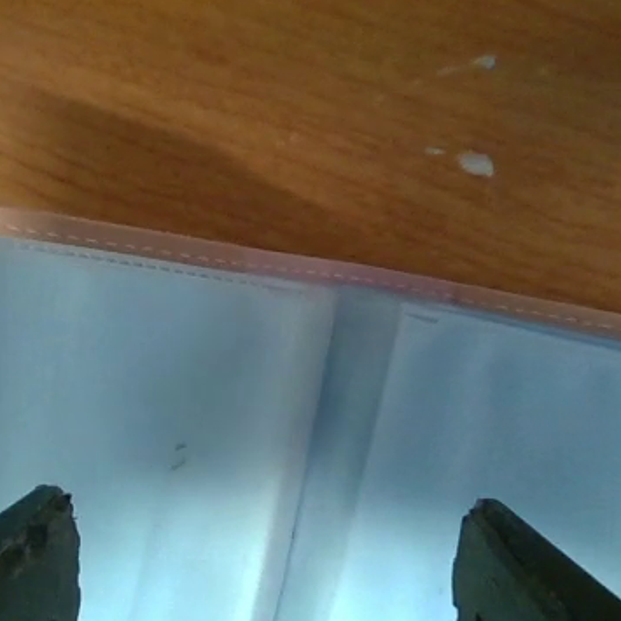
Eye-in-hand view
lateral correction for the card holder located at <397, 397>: Right.
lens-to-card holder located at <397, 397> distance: 12 cm.
